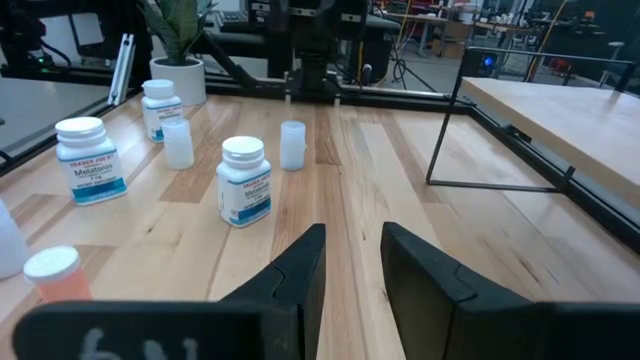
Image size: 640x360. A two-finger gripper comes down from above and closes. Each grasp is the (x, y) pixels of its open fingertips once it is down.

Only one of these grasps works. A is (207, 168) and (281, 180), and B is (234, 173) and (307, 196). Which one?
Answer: A

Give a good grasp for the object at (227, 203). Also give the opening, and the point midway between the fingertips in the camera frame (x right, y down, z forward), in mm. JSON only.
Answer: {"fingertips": [[212, 163], [277, 183]], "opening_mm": 76, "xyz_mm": [-81, -10, 326]}

